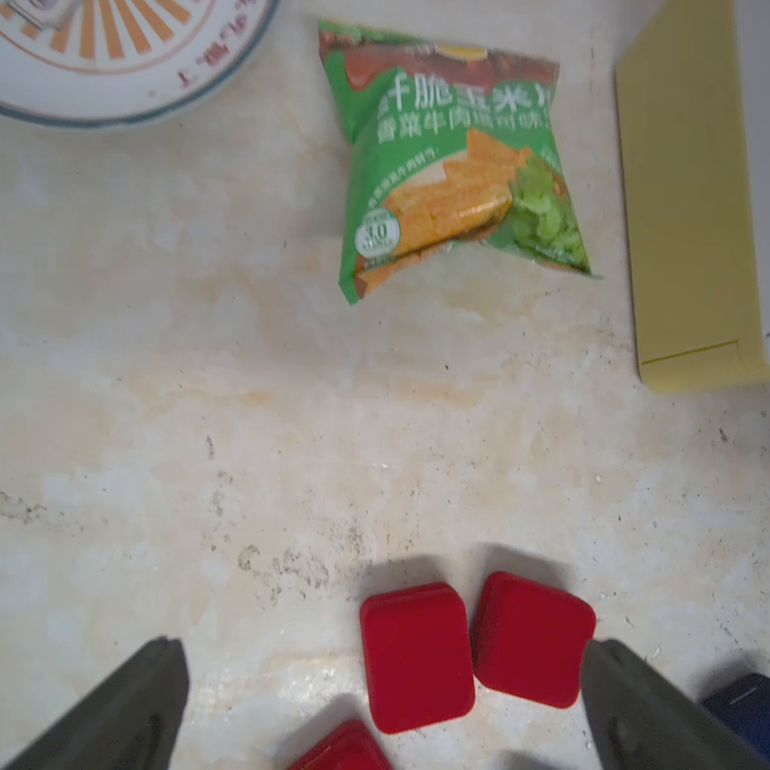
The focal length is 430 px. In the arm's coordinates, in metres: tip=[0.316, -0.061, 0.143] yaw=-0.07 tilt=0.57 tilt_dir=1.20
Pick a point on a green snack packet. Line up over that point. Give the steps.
Green snack packet: pixel (443, 110)
Spot straight below the gripper: (323, 529)
Gap right in the picture ≈ 0.048 m
Gap up in the picture ≈ 0.182 m
Picture right, in the arm's axes = (cos(yaw), sin(yaw)) = (cos(-0.07), sin(-0.07)) = (0.998, -0.070)
Picture up, in the arm's axes = (-sin(yaw), cos(yaw)) = (0.070, 0.998)
Move = gap right × picture right + gap up × picture up = 0.048 × (0.998, -0.070) + 0.182 × (0.070, 0.998) = (0.061, 0.178) m
Target = tip + move = (0.316, -0.061) + (0.061, 0.178) = (0.377, 0.117) m
Length of the move = √(0.061² + 0.178²) = 0.188 m
Lined up before the move (within 0.02 m)? 0.188 ≥ 0.02, so no
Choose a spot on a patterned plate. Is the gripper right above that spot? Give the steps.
Patterned plate: pixel (58, 62)
Spot straight below the gripper: (323, 529)
Gap right in the picture ≈ -0.129 m
Gap up in the picture ≈ 0.214 m
Picture right, in the arm's axes = (cos(yaw), sin(yaw)) = (cos(-0.07), sin(-0.07)) = (0.998, -0.070)
Picture up, in the arm's axes = (-sin(yaw), cos(yaw)) = (0.070, 0.998)
Move = gap right × picture right + gap up × picture up = -0.129 × (0.998, -0.070) + 0.214 × (0.070, 0.998) = (-0.114, 0.223) m
Target = tip + move = (0.316, -0.061) + (-0.114, 0.223) = (0.202, 0.162) m
Length of the move = √((-0.114)² + 0.223²) = 0.250 m
Lined up (within 0.02 m)? 0.250 ≥ 0.02, so no
